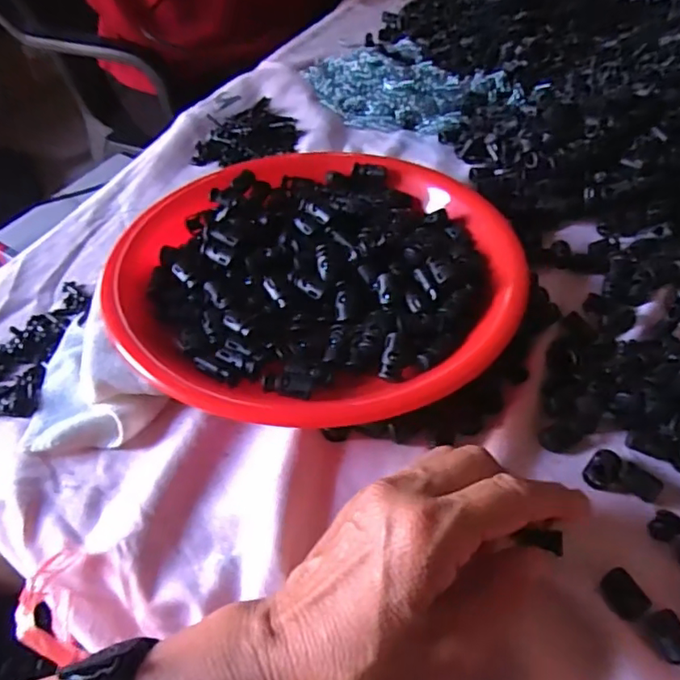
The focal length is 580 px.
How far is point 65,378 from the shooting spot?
0.35m

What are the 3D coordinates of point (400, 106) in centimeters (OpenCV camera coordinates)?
(5.4, -21.0, 51.5)

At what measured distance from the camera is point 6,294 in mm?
397

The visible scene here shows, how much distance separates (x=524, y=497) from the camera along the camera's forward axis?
0.23 meters

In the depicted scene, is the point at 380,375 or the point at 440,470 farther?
the point at 380,375

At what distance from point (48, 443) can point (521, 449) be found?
0.26 meters

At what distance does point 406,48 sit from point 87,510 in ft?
1.74

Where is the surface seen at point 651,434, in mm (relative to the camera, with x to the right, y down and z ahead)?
(165, 50, 303)

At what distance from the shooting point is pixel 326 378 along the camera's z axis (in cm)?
31.7

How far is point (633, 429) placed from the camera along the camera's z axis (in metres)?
0.31

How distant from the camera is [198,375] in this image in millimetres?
313

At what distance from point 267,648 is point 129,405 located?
0.544 ft

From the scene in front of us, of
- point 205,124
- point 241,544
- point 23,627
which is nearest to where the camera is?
point 23,627

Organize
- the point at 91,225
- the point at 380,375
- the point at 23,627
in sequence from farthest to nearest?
the point at 91,225 > the point at 380,375 > the point at 23,627

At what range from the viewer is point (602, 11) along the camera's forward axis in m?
0.60

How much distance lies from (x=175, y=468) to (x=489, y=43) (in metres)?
0.51

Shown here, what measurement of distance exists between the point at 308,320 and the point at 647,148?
29.1 cm

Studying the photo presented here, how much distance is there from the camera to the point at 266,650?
217 millimetres

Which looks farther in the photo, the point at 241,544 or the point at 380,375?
the point at 380,375

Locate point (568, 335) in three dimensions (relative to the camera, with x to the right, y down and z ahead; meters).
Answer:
(0.141, -0.003, 0.352)

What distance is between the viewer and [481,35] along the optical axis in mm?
580

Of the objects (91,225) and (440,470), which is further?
(91,225)

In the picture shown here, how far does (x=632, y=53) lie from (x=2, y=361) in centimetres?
58.5
